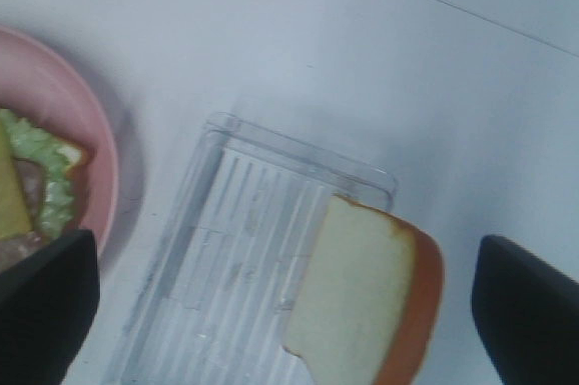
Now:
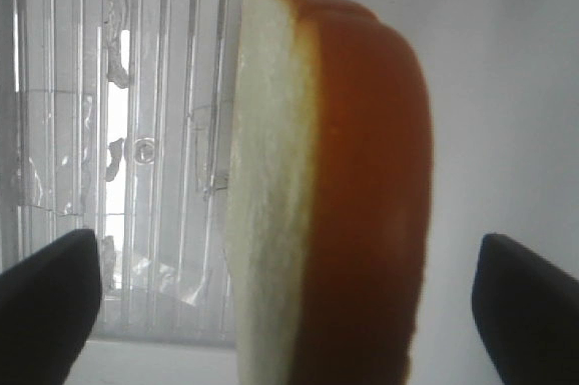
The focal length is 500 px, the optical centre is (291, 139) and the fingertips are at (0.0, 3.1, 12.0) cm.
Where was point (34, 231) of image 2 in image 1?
[166, 315]
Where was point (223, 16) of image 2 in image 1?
[313, 209]
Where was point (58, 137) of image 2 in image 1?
[204, 257]
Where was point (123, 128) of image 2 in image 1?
[243, 259]
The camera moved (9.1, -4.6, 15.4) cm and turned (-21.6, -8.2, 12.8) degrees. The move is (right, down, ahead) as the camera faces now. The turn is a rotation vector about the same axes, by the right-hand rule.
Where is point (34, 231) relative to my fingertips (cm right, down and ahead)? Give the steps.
In image 1: (166, 315)
Lens distortion: small
Corrected for the turn = (166, 315) rotated by (21.6, 8.2, -12.8) degrees = (264, 133)
Disparity in x = 264 - 34 = 230 px
Pixels from centre = 264 - 291 = -27 px
Depth = (focal length × move right - pixels from centre × move ahead) / disparity = (500 × 9.1 - (-27) × 15.4) / 230 = (4550 - (-415.8)) / 230 = 4965.8 / 230 = 21.6 cm
Right of the camera = (x - centre x) × depth / focal length = (34 - 291) × 21.6 / 500 = -11.1 cm
Down from the camera = (y - centre y) × depth / focal length = (231 - 139) × 21.6 / 500 = 4.0 cm
Offset = (right, down, depth) - fingertips = (-11.1, 4.0, 21.6) - (0.0, 3.1, 12.0) = (-11.1, 0.9, 9.6) cm
Between the fingers? no
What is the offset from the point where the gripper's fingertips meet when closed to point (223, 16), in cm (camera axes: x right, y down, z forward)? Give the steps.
In image 1: (313, 209)
Lens distortion: small
Corrected for the turn = (313, 209) rotated by (21.6, 8.2, -12.8) degrees = (381, 3)
Disparity in x = 381 - 223 = 158 px
Pixels from centre = 381 - 291 = 90 px
Depth = (focal length × move right - pixels from centre × move ahead) / disparity = (500 × 9.1 - 90 × 15.4) / 158 = (4550 - 1386) / 158 = 3164 / 158 = 20.0 cm
Right of the camera = (x - centre x) × depth / focal length = (223 - 291) × 20.0 / 500 = -2.7 cm
Down from the camera = (y - centre y) × depth / focal length = (16 - 139) × 20.0 / 500 = -4.9 cm
Offset = (right, down, depth) - fingertips = (-2.7, -4.9, 20.0) - (0.0, 3.1, 12.0) = (-2.7, -8.0, 8.0) cm
Between the fingers? no
